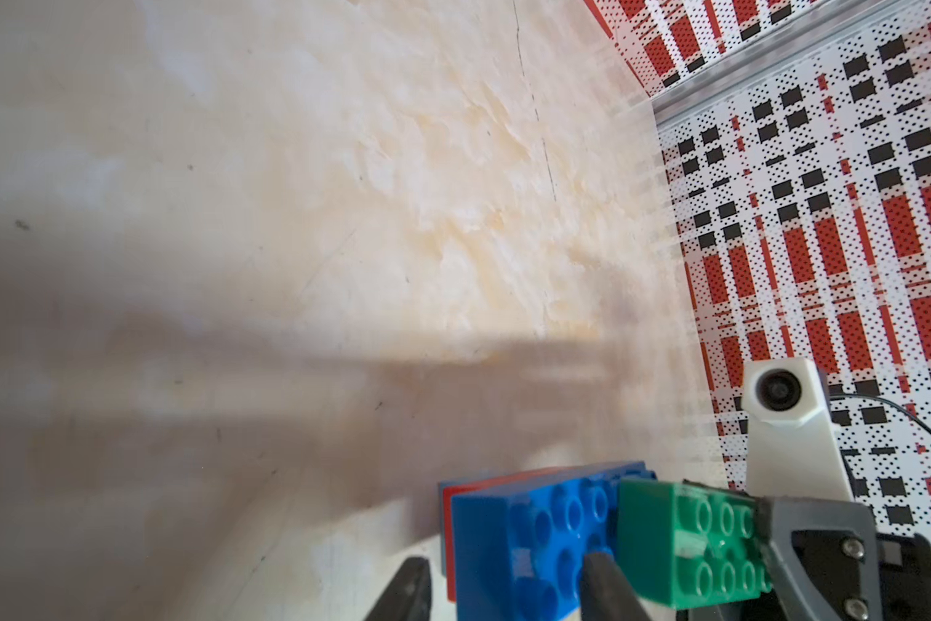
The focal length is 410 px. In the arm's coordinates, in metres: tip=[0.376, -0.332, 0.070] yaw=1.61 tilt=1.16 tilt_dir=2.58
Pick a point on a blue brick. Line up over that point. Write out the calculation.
Blue brick: pixel (551, 518)
Where the gripper would land: (502, 574)
Offset right in the image ≈ 0.016 m
Offset up in the image ≈ 0.011 m
Image right, in the arm's axes = (cos(yaw), sin(yaw)) = (cos(1.61), sin(1.61)) = (-0.039, 0.999)
Image up, in the arm's axes = (-sin(yaw), cos(yaw)) = (-0.999, -0.039)
Move = offset right * image right + offset up * image up = 0.016 * (-0.039, 0.999) + 0.011 * (-0.999, -0.039) = (-0.012, 0.016) m
Goal = tip + move = (0.376, -0.332) + (-0.012, 0.016) = (0.364, -0.316) m
Length of the move = sqrt((-0.012)^2 + 0.016^2) = 0.02000 m
Already lined up (within 0.02 m)? 0.02000 >= 0.02, so no
